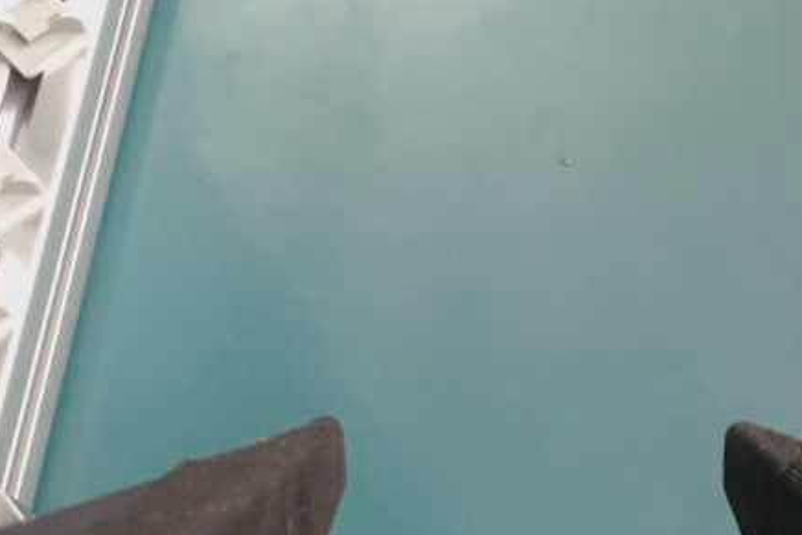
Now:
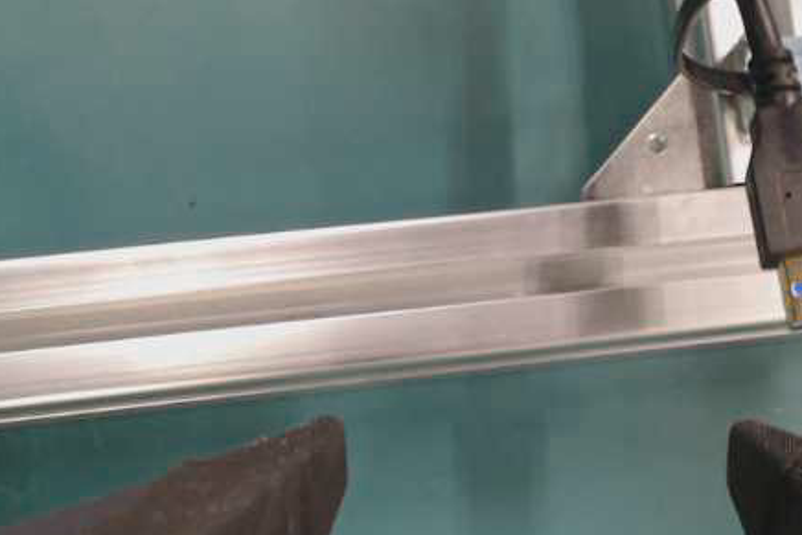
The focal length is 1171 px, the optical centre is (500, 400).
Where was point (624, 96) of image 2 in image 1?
out of view
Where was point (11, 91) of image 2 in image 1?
[405, 476]
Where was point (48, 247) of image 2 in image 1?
out of view
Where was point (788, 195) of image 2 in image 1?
out of view
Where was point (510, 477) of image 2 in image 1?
out of view
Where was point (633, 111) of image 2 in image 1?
out of view
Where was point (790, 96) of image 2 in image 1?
out of view
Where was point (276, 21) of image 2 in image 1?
[659, 449]
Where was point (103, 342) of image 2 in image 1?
out of view
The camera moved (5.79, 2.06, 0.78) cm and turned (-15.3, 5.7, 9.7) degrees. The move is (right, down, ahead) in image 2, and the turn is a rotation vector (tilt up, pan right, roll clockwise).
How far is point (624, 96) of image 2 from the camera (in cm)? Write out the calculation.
In image 1: out of view, so can't triangulate
Depth ≈ 27.7 cm
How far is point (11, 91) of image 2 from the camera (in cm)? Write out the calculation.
In image 1: (405, 476)
Lens distortion: small
Without the rotation = (405, 476) rotated by (15.3, -5.7, -9.7) degrees = (271, 186)
Disparity in x = 271 - 11 = 260 px
Pixels from centre = 271 - 500 = -229 px
Depth = (focal length · move right - pixels from centre · move ahead) / disparity = (1171 · 5.79 - (-229) · 0.78) / 260 = (6780.09 - (-178.62)) / 260 = 6958.71 / 260 = 26.8 cm
